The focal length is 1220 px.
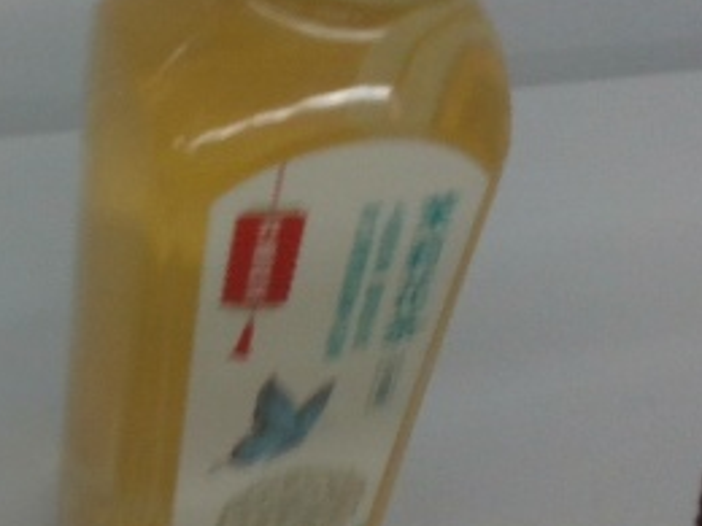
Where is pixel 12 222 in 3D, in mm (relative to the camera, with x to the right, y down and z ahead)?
(-99, -12, 351)

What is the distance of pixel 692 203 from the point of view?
0.41 m

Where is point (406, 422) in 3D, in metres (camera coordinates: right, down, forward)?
(0.010, 0.028, 0.218)

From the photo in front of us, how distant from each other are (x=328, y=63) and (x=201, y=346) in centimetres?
5.0

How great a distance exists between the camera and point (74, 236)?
13.83 inches

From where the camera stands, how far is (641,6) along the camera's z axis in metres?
0.50

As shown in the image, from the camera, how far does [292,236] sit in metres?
0.18

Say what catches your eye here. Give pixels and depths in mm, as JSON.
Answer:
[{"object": "juice bottle", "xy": [292, 303], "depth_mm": 185}]

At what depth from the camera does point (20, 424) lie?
0.956 ft

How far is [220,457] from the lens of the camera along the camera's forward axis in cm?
20.6

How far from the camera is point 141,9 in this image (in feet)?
0.58

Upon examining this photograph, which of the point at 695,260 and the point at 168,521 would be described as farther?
the point at 695,260

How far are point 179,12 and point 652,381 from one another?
0.21 meters

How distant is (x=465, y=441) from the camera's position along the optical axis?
0.32 m

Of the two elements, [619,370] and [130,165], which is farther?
[619,370]

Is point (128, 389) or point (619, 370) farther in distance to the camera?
point (619, 370)

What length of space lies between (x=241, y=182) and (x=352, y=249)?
21 millimetres
